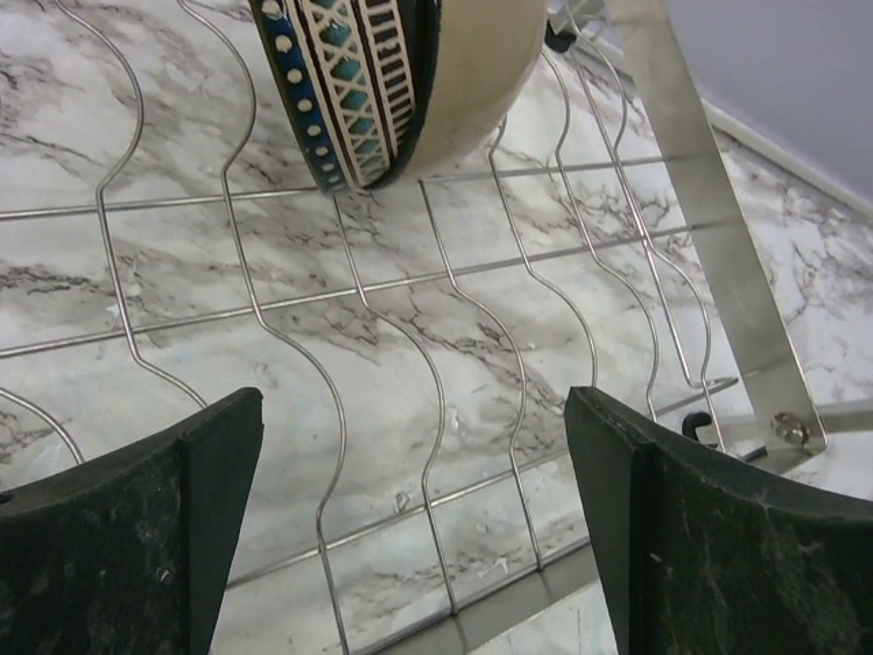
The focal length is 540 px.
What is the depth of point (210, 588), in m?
0.112
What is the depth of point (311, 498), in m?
0.219
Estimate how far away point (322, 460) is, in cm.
22.4
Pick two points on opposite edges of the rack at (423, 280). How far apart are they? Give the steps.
True size ≈ 32.0 cm
Opposite edges: (12, 327), (783, 327)
Size in the image = 783 - 12 = 771 px
